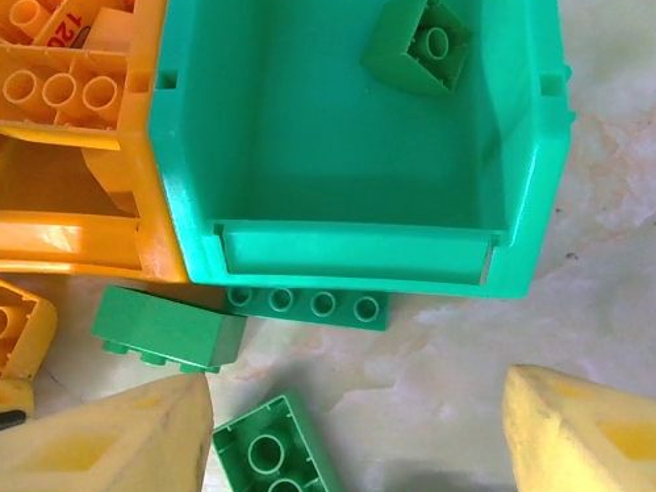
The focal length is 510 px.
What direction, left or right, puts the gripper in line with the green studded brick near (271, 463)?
That's left.
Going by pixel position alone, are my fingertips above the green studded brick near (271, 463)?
Yes.
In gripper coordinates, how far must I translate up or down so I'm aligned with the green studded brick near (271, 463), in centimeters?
Go 9.2 centimeters down.
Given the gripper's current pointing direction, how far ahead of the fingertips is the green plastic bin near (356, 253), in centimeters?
Close to 8.1 centimeters.
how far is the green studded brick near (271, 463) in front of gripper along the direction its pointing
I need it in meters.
I'd say 0.056 meters.
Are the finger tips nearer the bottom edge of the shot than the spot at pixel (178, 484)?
No.
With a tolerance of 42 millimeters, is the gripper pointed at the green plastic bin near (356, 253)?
yes
